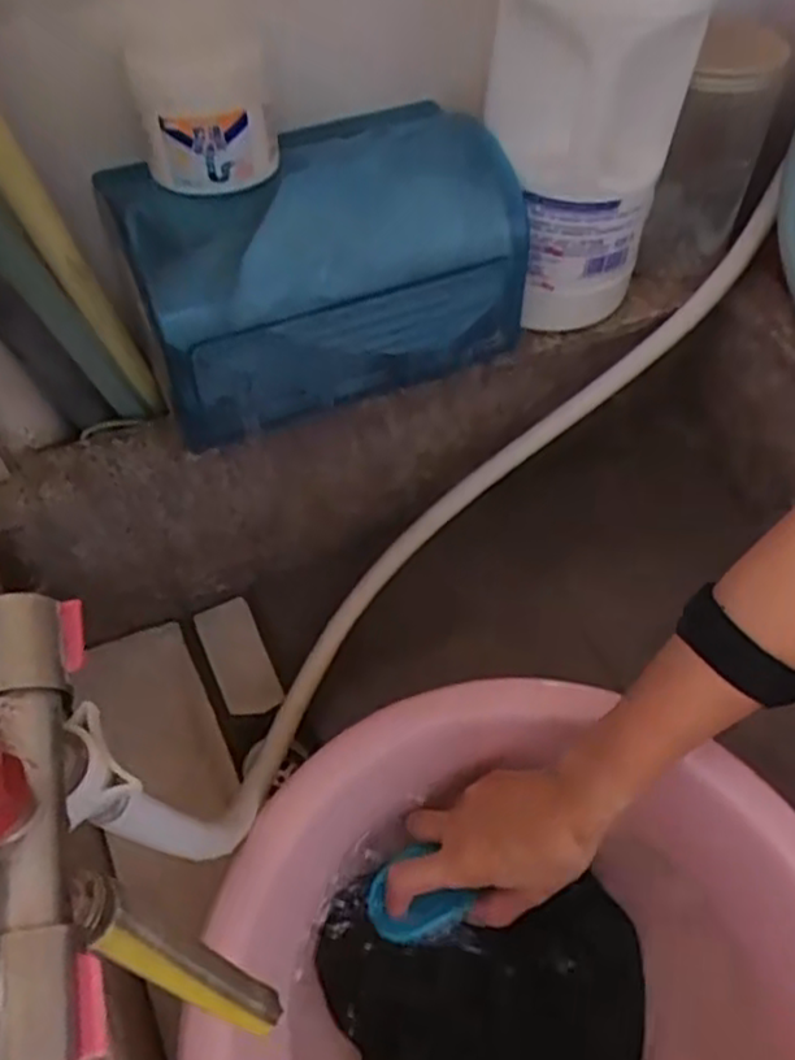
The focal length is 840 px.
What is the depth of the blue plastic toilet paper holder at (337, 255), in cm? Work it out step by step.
Edge pixels: (144, 313), (522, 194)
Physical size ≈ 24.1 cm
Apparent size = √((522 − 144)² + (313 − 194)²) = 396 px
Depth = focal length × physical size ÷ apparent size = 840 × 24.1 ÷ 396 = 51.1 cm
